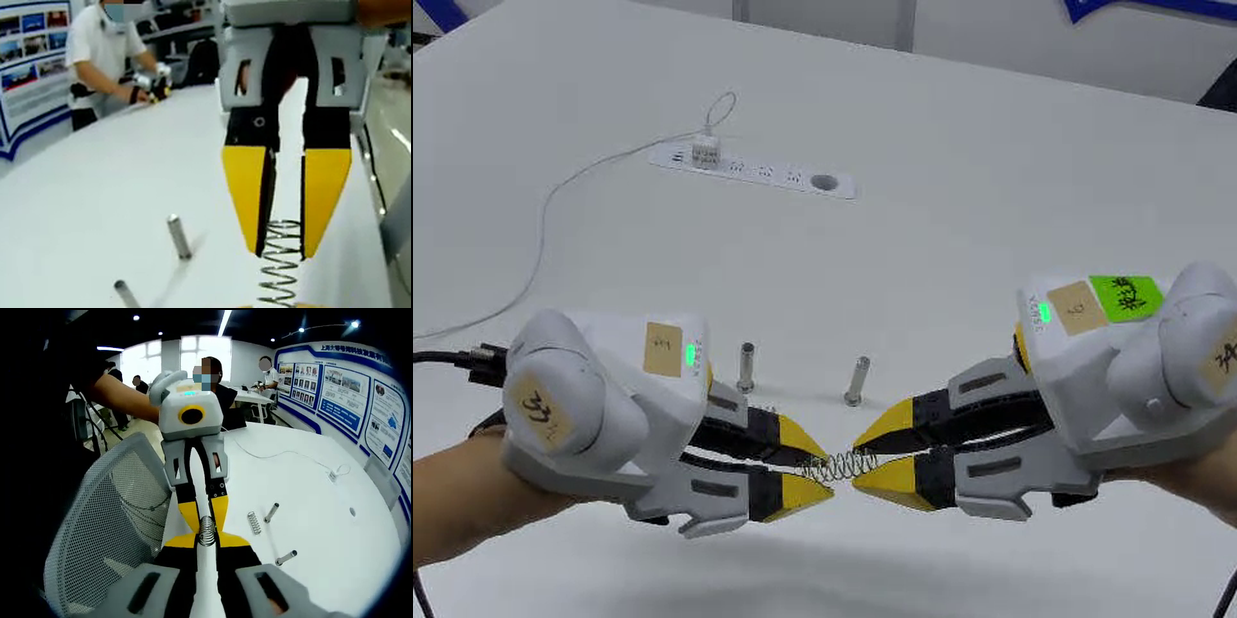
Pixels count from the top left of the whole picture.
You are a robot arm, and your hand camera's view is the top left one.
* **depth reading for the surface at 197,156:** 60 centimetres
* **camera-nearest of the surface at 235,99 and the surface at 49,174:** the surface at 235,99
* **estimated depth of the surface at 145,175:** 55 centimetres
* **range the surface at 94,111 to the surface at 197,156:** 106 centimetres
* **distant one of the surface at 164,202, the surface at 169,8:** the surface at 169,8
